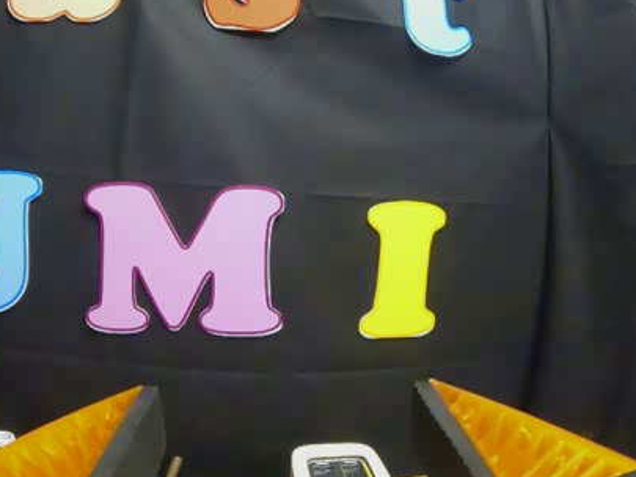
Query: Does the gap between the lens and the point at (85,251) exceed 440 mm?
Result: Yes.
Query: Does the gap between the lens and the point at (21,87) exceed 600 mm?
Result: Yes.
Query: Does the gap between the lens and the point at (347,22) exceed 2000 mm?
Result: No.
